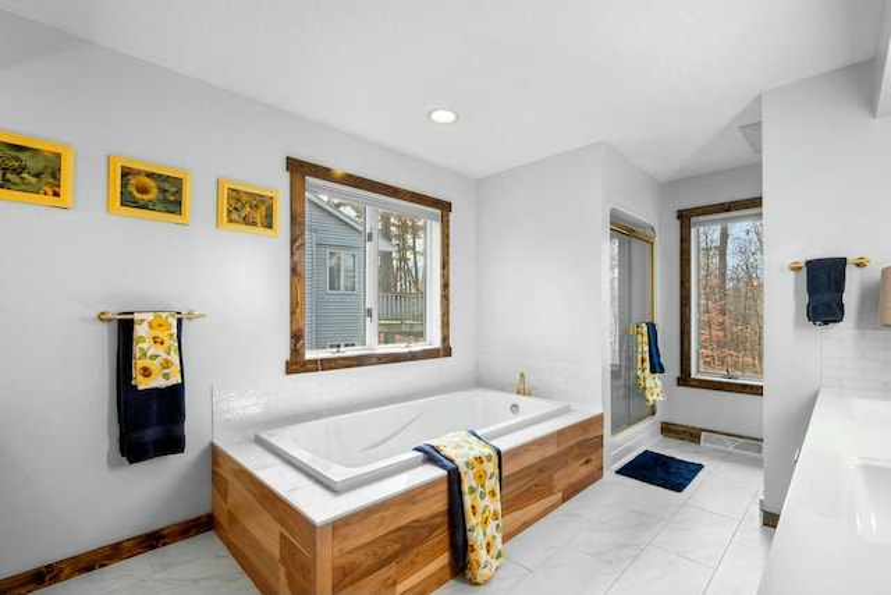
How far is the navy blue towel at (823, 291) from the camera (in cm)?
212.5
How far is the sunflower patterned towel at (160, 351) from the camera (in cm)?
209.4
